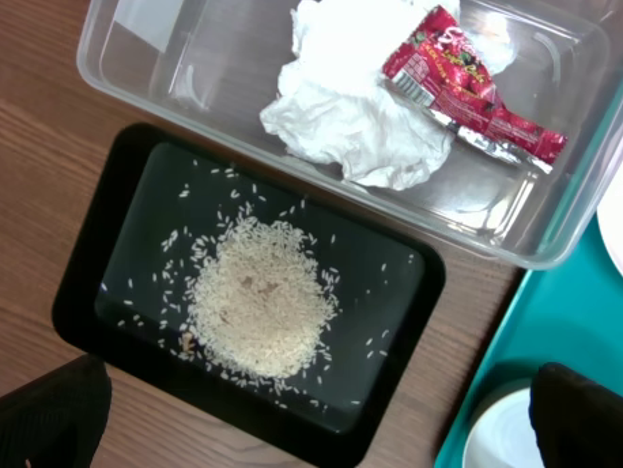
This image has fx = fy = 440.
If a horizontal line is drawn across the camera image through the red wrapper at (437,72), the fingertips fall below it.
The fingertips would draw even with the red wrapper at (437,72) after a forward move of 26.0cm.
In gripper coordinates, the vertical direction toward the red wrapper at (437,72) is up.
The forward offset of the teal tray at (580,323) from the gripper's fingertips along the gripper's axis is 19.8cm.
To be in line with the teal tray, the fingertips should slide 19.7cm to the right.
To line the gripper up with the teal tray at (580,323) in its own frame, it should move 19.7cm to the right and 14.3cm down.
